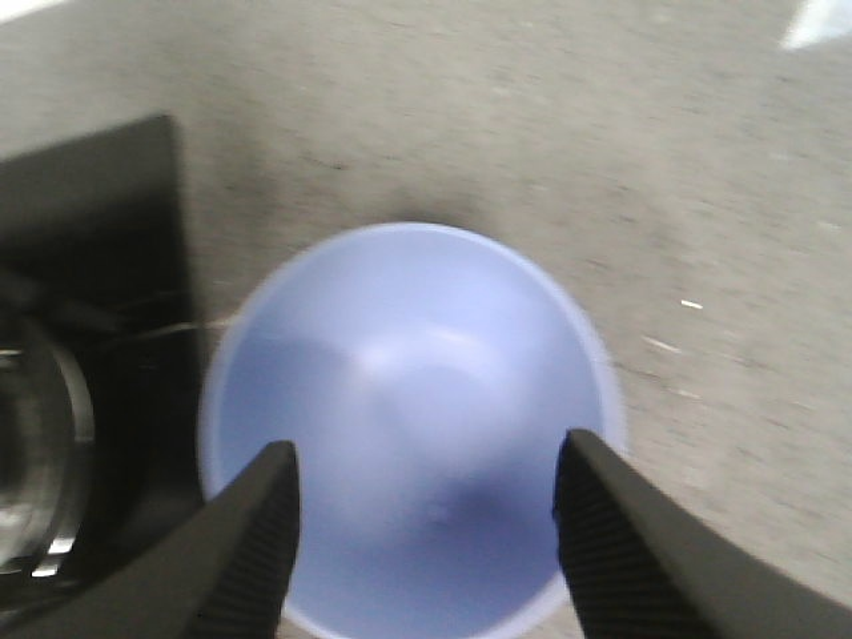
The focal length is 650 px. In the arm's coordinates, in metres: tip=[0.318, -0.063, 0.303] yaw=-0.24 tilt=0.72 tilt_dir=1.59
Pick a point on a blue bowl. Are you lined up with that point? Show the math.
Blue bowl: at (427, 369)
Going straight down, the gripper lands at: (521, 507)
Offset right in the image ≈ -0.041 m
Offset up in the image ≈ 0.063 m
Image right, in the arm's axes = (cos(yaw), sin(yaw)) = (cos(-0.24), sin(-0.24)) = (0.971, -0.238)
Image up, in the arm's axes = (-sin(yaw), cos(yaw)) = (0.238, 0.971)
Move = offset right × image right + offset up × image up = -0.041 × (0.971, -0.238) + 0.063 × (0.238, 0.971) = (-0.025, 0.071) m
Target = tip + move = (0.318, -0.063) + (-0.025, 0.071) = (0.293, 0.008) m
Length of the move = √((-0.025)² + 0.071²) = 0.075 m
Lined up (within 0.02 m)? 0.075 ≥ 0.02, so no
